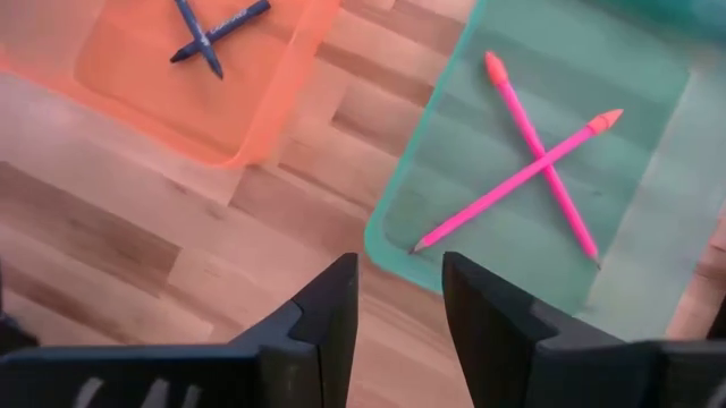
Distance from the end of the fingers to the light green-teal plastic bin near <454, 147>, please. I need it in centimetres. 19.6 centimetres
